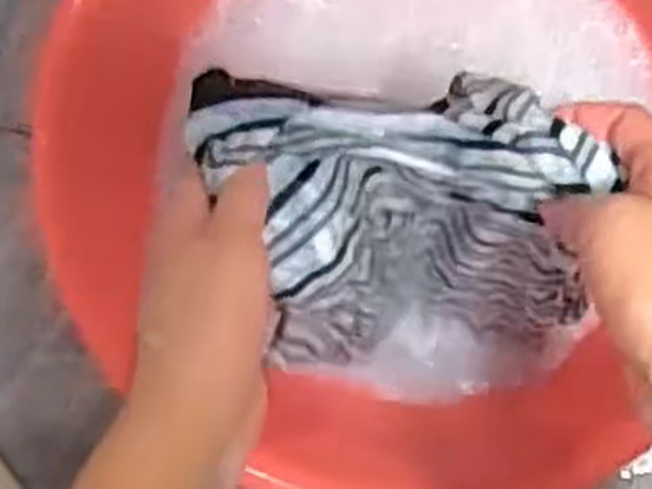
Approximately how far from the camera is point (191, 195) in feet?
1.42

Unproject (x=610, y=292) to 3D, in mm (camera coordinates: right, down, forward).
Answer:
(96, 16, 366)

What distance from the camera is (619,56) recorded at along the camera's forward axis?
23.94 inches

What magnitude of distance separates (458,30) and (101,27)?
0.20 metres

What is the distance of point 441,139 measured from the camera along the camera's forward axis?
45.4 cm

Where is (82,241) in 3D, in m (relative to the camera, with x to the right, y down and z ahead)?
(-0.119, -0.001, 0.563)

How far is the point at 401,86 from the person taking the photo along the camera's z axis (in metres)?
0.61

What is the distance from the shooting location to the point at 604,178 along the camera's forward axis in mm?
417

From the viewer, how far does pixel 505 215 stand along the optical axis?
0.47 m

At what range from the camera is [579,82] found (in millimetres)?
609

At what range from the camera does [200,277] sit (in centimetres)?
39.7

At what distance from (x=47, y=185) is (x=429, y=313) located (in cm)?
21.9

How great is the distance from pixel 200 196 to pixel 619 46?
0.29m

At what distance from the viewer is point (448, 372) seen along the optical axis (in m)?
0.63

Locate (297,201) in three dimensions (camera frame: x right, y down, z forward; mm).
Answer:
(-11, -17, 454)

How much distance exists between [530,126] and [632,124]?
3.9 cm

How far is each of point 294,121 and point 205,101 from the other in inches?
1.68
